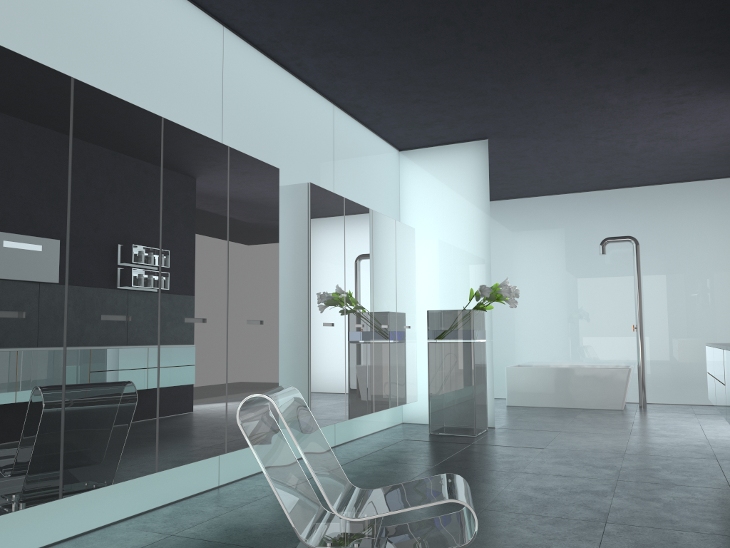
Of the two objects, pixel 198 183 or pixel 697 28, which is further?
pixel 697 28

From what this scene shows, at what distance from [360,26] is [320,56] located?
690 millimetres

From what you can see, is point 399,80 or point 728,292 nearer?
point 399,80

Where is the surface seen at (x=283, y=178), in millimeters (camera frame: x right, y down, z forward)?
(-782, -1051, 6059)

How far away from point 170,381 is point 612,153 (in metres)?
7.48

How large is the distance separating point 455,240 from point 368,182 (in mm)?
1467

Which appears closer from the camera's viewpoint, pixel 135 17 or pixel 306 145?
pixel 135 17

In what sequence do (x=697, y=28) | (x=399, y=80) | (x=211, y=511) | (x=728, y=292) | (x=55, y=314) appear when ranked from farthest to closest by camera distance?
(x=728, y=292)
(x=399, y=80)
(x=697, y=28)
(x=211, y=511)
(x=55, y=314)

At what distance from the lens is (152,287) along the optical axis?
3.87 m

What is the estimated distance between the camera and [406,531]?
144 inches

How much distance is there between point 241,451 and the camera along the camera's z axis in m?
5.28

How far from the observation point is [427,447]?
6706 millimetres

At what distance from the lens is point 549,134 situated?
825 centimetres

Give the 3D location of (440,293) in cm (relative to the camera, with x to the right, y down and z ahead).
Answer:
(102, 8, 849)

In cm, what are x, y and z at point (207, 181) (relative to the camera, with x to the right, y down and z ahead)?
(-110, -74, 439)

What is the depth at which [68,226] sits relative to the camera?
333cm

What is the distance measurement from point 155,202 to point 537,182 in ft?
26.9

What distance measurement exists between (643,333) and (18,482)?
952cm

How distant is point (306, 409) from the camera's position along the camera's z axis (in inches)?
154

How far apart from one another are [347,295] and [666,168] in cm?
645

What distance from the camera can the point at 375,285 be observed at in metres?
6.96

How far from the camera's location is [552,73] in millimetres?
6340

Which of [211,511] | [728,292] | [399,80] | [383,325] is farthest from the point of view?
[728,292]
